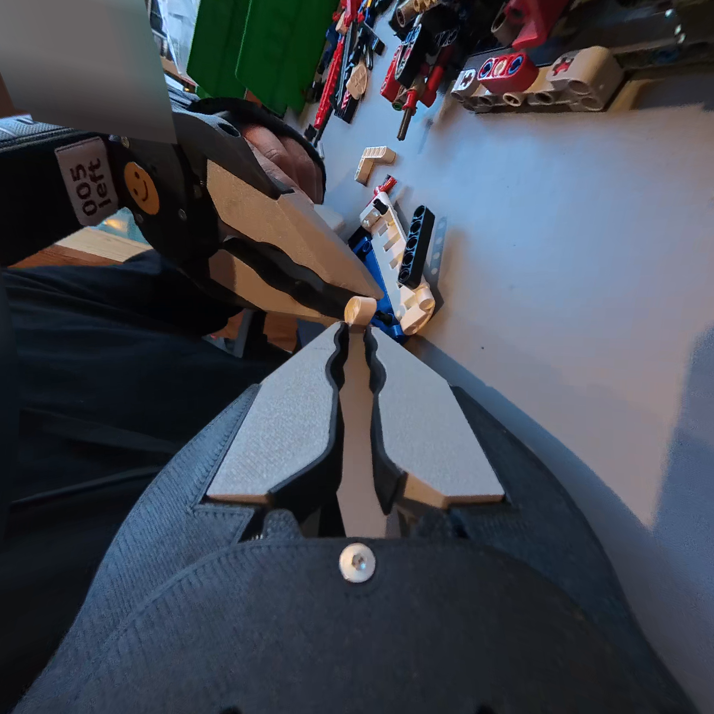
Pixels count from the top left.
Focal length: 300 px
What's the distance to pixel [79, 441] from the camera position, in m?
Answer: I'd estimate 0.245 m.
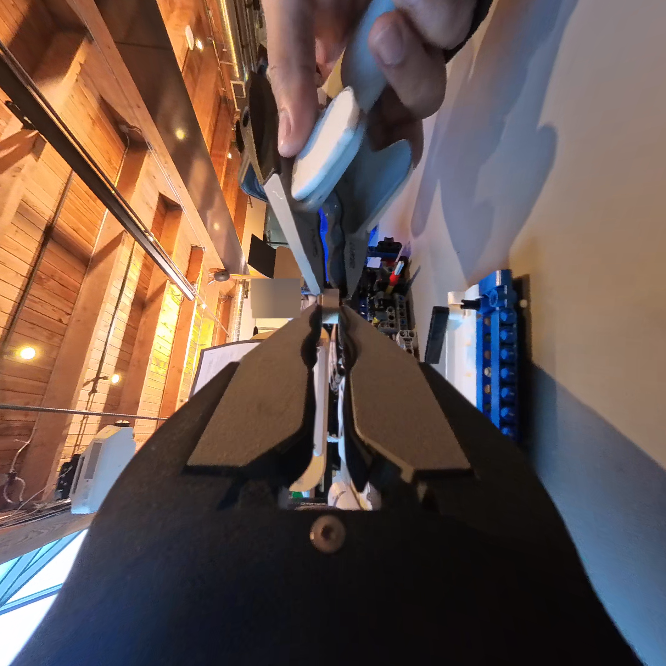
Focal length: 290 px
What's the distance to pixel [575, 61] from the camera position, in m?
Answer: I'd estimate 0.106 m.
